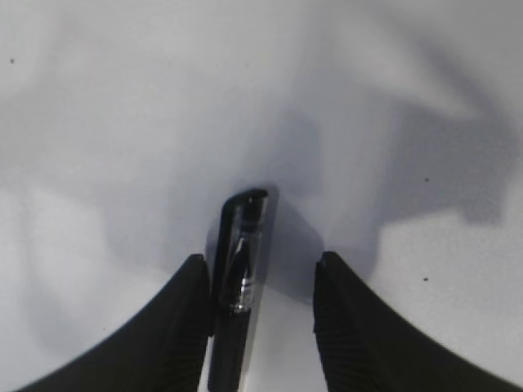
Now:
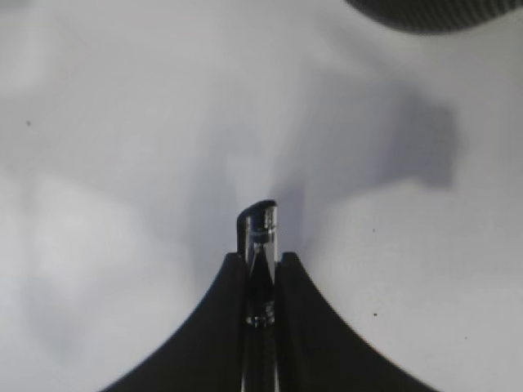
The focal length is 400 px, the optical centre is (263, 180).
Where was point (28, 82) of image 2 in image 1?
[19, 20]
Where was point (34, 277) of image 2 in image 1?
[42, 244]
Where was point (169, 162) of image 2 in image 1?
[184, 111]
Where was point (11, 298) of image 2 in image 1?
[18, 267]
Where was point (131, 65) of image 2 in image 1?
out of view
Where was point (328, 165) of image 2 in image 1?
[373, 110]
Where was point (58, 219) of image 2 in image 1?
[63, 180]
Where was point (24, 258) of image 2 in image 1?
[30, 224]
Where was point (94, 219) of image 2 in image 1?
[102, 179]
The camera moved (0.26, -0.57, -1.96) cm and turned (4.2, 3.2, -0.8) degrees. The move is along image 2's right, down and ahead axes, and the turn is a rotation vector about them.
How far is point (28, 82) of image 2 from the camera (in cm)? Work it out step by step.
Match in image 1: (19, 20)
Lens distortion: small
With the camera's turn undone = (19, 20) rotated by (-4.2, -3.2, 0.8) degrees = (-3, 45)
Disparity in y = 45 − 82 = -37 px
Pixels from centre = 45 − 180 = -135 px
Depth = (focal length × move down − pixels from centre × move ahead) / disparity = (400 × (-0.57) − (-135) × (-1.96)) / (-37) = (-228 − 264.6) / (-37) = -492.6 / (-37) = 13.3 cm
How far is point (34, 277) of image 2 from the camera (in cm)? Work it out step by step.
Match in image 1: (42, 244)
Lens distortion: small
With the camera's turn undone = (42, 244) rotated by (-4.2, -3.2, 0.8) degrees = (7, 274)
Disparity in x = 7 − 34 = -27 px
Pixels from centre = 7 − 263 = -256 px
Depth = (focal length × move right − pixels from centre × move ahead) / disparity = (400 × 0.26 − (-256) × (-1.96)) / (-27) = (104 − 501.76) / (-27) = -397.76 / (-27) = 14.7 cm
